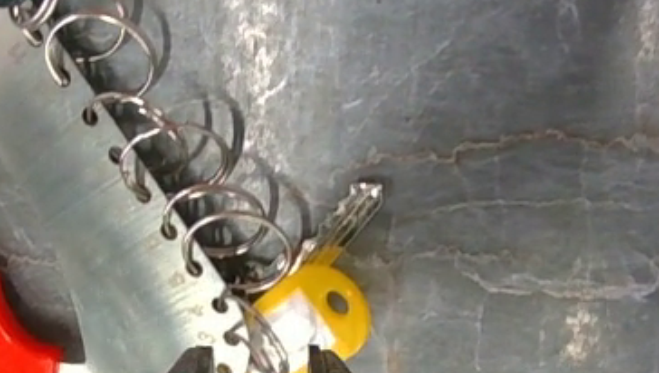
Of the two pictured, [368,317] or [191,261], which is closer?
[368,317]

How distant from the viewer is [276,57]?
16.0 cm

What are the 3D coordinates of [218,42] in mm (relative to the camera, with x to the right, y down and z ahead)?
(-23, -29, 162)

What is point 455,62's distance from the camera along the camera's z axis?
0.15 meters

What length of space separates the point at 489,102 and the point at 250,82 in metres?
0.05

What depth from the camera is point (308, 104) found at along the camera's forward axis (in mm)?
162

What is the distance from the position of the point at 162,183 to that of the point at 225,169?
16 millimetres

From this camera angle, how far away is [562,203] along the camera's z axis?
6.16 inches

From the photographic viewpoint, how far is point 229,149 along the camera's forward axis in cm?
17.0

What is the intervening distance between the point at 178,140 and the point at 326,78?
0.118ft

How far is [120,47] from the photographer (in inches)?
6.53

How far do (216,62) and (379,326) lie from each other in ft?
0.22

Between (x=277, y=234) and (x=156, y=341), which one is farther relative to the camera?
(x=156, y=341)

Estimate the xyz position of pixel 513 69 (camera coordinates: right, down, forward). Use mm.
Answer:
(33, -21, 150)

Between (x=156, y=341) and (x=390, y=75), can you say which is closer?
(x=390, y=75)

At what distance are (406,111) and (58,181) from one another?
85mm

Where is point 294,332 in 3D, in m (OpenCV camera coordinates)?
(-0.008, 0.033, 0.174)

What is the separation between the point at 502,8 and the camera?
14.6 cm

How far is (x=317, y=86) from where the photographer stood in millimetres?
160

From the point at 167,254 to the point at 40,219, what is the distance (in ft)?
0.11

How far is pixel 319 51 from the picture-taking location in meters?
0.16
